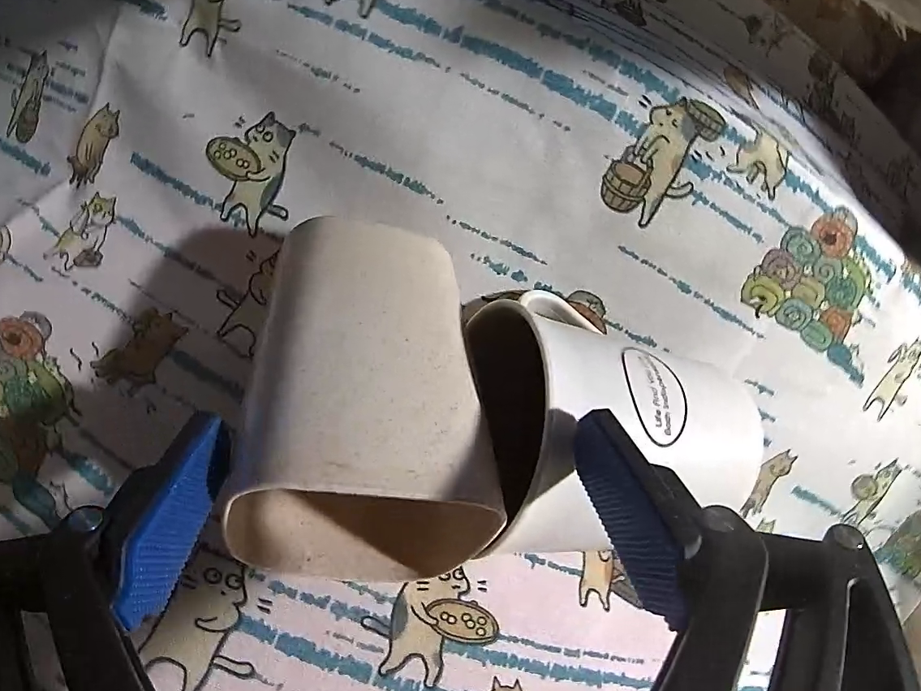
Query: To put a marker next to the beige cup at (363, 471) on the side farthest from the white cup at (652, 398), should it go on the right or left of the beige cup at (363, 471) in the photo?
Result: left
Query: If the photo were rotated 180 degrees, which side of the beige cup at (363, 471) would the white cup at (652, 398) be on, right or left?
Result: left
